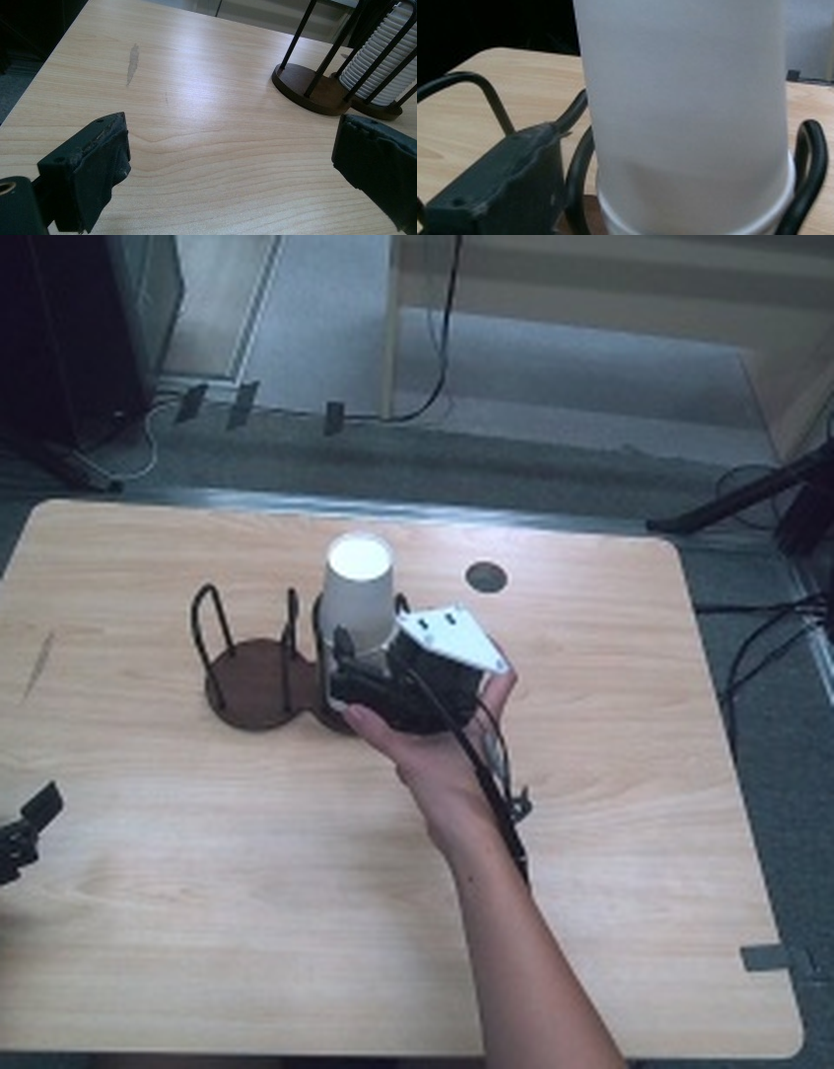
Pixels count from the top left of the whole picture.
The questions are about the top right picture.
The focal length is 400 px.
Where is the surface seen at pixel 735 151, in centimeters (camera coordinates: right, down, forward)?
(3.1, 1.0, 11.0)

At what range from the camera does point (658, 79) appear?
3.99 inches

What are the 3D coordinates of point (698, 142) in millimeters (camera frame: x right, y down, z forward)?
(20, 7, 108)

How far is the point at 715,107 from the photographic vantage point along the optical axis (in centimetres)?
10.3

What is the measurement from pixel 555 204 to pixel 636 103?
0.110 ft

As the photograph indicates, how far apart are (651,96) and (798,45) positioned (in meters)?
1.87

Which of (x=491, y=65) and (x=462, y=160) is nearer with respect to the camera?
(x=462, y=160)

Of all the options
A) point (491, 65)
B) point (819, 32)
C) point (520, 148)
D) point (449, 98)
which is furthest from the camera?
point (819, 32)

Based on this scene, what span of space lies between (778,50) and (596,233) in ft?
0.64

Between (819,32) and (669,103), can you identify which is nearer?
(669,103)

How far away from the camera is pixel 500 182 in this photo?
0.238ft

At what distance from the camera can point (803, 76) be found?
60.97 inches

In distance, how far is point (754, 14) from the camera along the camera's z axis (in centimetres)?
9.6

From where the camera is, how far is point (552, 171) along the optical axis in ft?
0.29

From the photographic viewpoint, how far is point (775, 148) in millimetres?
119

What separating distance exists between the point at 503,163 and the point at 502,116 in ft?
0.59

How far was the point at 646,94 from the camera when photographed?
0.10 meters
